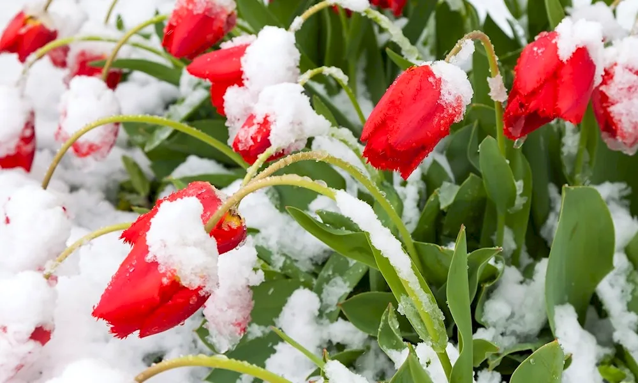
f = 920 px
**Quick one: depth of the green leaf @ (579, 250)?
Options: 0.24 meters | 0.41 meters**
0.41 meters

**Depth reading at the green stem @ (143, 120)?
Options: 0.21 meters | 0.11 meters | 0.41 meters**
0.41 meters

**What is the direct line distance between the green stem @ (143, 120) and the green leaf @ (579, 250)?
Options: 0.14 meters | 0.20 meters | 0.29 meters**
0.20 meters

